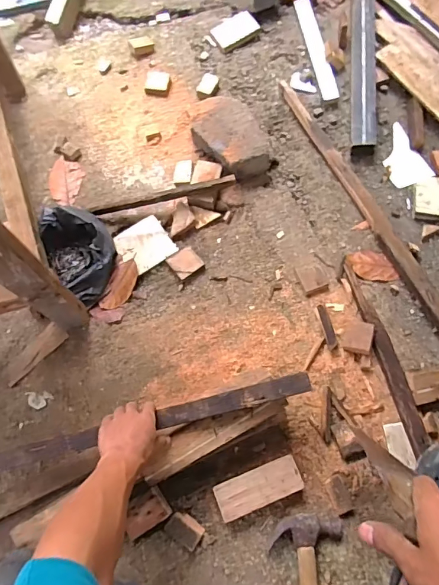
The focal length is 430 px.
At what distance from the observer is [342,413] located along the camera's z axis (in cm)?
78.1

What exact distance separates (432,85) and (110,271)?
2.781 ft

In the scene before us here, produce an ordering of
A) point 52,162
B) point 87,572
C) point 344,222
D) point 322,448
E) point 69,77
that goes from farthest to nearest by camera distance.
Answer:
point 69,77 > point 52,162 > point 344,222 > point 322,448 > point 87,572

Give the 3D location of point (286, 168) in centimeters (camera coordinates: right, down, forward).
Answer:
(15.9, -29.4, 102.8)

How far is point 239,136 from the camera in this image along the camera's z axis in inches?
37.17

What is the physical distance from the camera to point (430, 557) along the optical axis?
0.286 meters

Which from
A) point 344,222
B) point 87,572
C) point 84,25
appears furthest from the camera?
point 84,25

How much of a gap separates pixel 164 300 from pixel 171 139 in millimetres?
407

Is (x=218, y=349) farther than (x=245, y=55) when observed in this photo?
No

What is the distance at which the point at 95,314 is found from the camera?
2.912 ft

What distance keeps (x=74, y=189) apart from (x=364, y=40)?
2.576 feet

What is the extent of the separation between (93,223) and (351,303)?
55.4 centimetres

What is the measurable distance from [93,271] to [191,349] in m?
0.256

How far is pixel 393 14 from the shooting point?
1.126 m

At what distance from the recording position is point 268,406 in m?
0.696

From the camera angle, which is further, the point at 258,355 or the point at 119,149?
the point at 119,149

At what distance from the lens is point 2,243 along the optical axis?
22.99 inches

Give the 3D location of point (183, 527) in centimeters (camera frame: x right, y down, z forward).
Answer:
(-6.2, 40.2, 71.6)

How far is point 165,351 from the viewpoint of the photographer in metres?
0.856

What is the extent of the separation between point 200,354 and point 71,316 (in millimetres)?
260

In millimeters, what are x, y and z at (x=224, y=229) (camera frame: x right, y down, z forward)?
(11, -140, 962)

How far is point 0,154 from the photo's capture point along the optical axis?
909mm

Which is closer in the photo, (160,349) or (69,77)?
(160,349)
